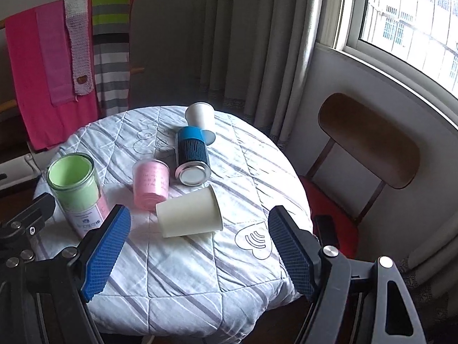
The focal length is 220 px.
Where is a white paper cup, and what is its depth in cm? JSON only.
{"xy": [189, 213], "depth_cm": 28.6}
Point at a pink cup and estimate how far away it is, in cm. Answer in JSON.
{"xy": [150, 174], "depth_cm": 34.1}
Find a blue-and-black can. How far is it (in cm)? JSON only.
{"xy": [193, 166], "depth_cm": 37.0}
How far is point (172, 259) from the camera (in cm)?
28.1
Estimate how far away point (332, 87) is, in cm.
72.3
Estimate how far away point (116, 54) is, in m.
1.018
